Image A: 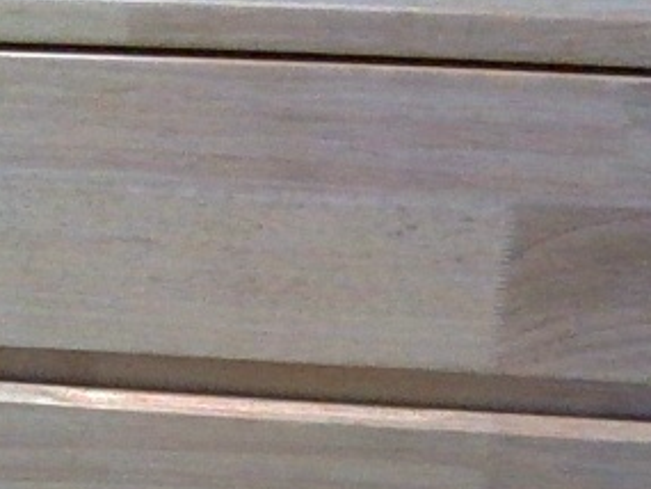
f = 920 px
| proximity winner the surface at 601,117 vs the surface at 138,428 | surface at 601,117 |
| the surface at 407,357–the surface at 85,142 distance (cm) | 16.0 |
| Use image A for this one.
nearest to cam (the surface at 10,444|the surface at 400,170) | surface at 400,170 |
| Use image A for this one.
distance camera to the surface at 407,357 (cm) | 39.6 |
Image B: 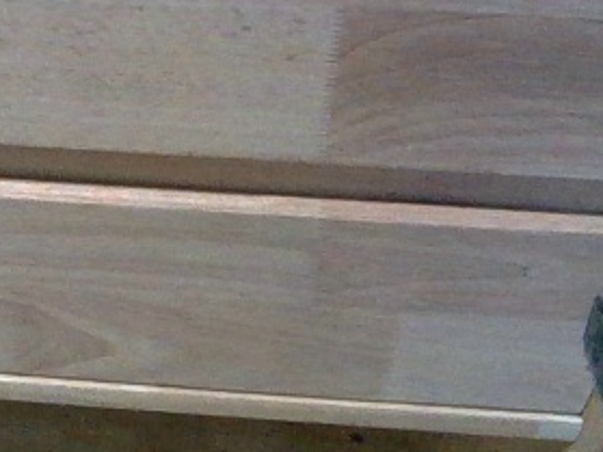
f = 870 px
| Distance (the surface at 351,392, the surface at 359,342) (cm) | 4.0 |
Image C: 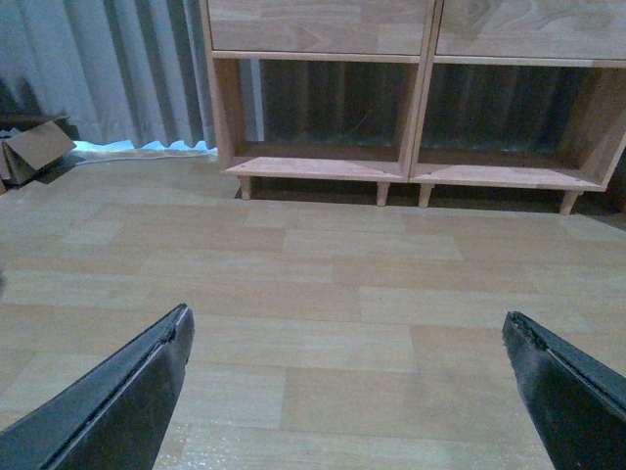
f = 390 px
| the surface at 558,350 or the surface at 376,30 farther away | surface at 376,30 |
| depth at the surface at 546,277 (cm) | 96.9 |
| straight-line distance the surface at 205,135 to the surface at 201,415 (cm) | 132.8 |
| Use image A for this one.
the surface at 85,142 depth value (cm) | 36.4 |
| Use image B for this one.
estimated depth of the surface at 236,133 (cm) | 39.9 |
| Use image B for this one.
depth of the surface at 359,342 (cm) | 48.5 |
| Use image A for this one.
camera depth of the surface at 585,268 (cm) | 36.9 |
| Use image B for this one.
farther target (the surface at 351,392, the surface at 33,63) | surface at 351,392 |
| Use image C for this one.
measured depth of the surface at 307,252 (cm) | 105.0 |
